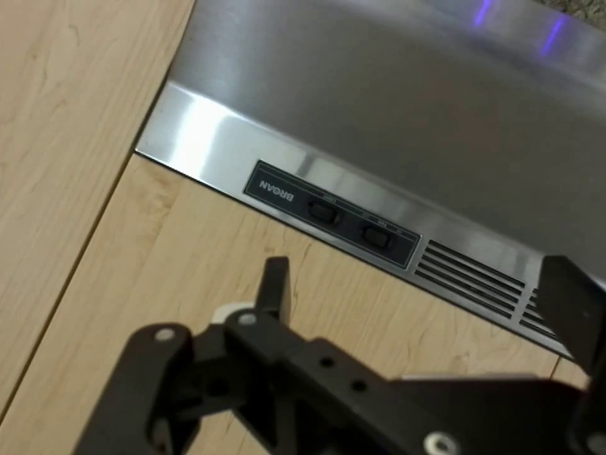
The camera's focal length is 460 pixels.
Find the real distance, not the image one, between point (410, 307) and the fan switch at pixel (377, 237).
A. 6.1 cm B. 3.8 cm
A.
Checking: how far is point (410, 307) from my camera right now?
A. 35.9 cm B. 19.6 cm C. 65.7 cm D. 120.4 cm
A.
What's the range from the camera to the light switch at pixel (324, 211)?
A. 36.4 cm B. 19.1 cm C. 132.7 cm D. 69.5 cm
A.
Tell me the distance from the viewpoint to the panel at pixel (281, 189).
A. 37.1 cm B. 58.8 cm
A.
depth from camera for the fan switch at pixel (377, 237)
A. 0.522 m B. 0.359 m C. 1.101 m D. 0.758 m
B.
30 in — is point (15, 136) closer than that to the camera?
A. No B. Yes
B.
